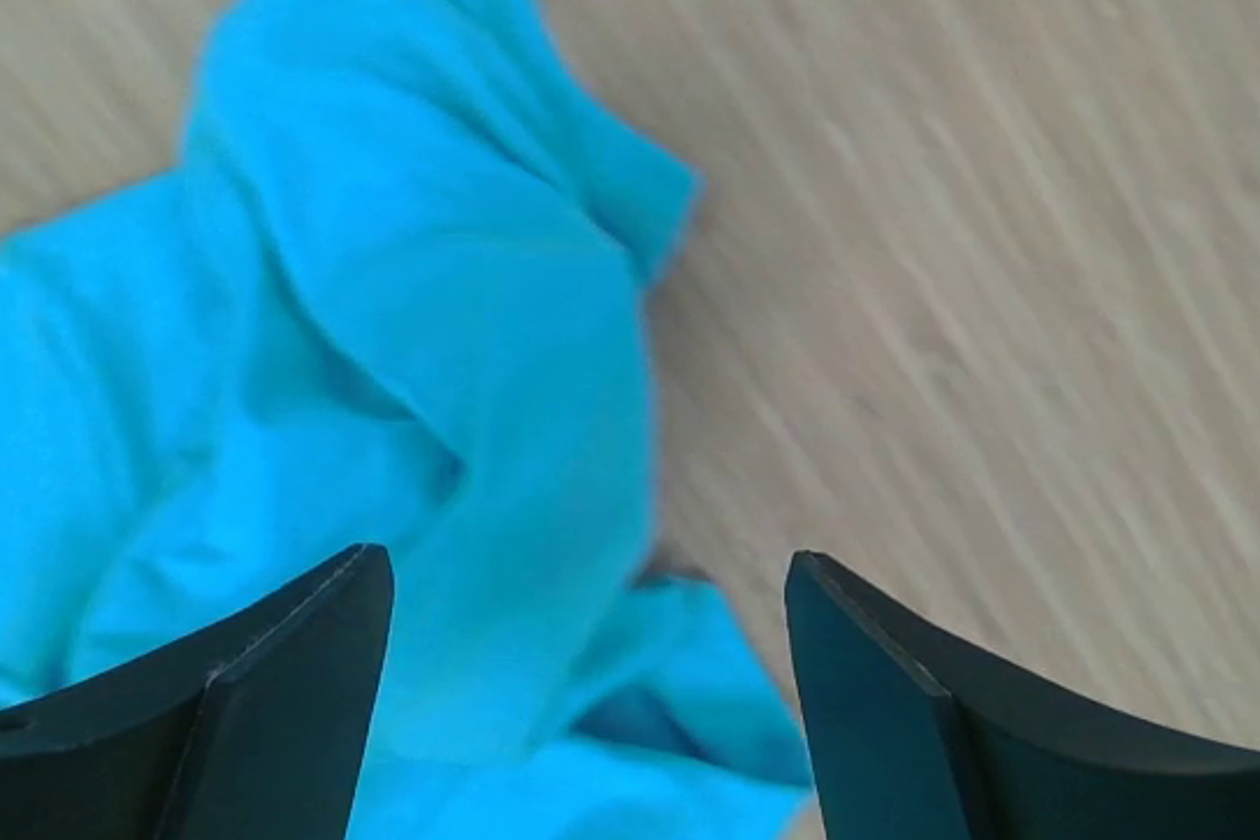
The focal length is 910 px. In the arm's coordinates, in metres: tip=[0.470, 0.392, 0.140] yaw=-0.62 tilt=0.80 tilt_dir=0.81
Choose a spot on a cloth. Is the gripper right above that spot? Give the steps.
Cloth: pixel (356, 326)
Where the gripper would land: (544, 505)
Gap right in the image ≈ -0.046 m
Gap up in the image ≈ 0.043 m
Image right, in the arm's axes = (cos(yaw), sin(yaw)) = (cos(-0.62), sin(-0.62)) = (0.814, -0.581)
Image up, in the arm's axes = (-sin(yaw), cos(yaw)) = (0.581, 0.814)
Move = gap right · image right + gap up · image up = -0.046 · (0.814, -0.581) + 0.043 · (0.581, 0.814) = (-0.012, 0.062) m
Target = tip + move = (0.470, 0.392) + (-0.012, 0.062) = (0.458, 0.454) m
Length of the move = √((-0.012)² + 0.062²) = 0.063 m
Lined up (within 0.02 m)? 0.063 ≥ 0.02, so no
